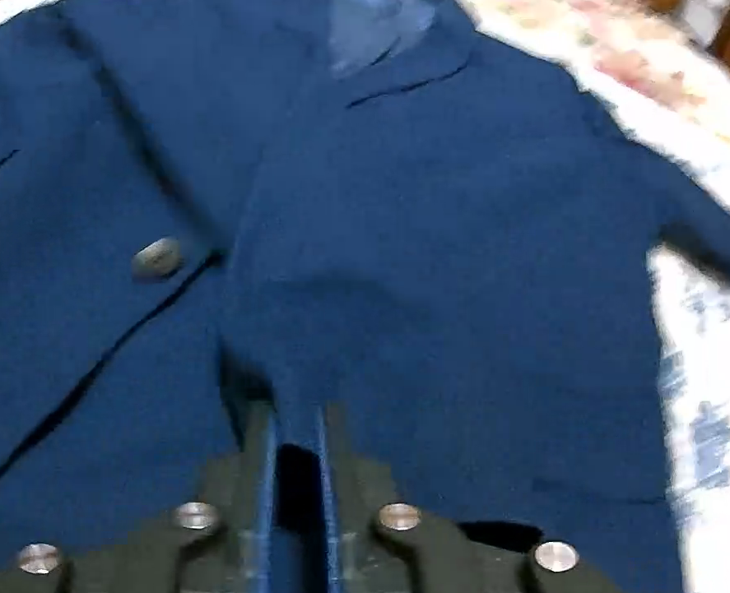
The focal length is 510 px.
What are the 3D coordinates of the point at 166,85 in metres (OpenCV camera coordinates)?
(-0.105, -0.116, 0.244)

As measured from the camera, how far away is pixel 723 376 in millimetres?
267

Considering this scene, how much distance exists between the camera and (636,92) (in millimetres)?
528

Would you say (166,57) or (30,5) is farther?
(30,5)

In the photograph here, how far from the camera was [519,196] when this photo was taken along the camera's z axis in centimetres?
27.6

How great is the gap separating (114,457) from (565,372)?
177mm

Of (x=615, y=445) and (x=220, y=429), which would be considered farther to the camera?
(x=615, y=445)

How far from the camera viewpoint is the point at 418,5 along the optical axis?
461 millimetres

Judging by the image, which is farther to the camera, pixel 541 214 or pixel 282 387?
pixel 541 214

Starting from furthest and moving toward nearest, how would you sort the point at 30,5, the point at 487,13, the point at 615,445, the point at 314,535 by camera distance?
the point at 487,13 > the point at 30,5 > the point at 615,445 > the point at 314,535

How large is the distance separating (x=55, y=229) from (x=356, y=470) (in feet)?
0.52

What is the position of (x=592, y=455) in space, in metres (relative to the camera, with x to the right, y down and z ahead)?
(0.092, 0.062, 0.182)

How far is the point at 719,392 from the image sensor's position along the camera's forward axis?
0.26m

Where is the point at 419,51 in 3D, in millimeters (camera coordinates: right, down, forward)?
(50, -204, 391)

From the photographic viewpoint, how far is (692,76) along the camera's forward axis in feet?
2.31

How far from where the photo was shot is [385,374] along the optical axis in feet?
0.55

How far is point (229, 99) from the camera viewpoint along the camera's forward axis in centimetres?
26.3

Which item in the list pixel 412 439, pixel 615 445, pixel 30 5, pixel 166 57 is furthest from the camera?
pixel 30 5

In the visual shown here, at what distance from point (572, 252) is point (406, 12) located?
320 mm

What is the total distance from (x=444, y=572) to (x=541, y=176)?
27.3 centimetres

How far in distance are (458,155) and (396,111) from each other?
5.3cm

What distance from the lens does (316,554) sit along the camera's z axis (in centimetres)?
12.5

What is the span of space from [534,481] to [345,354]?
0.08m
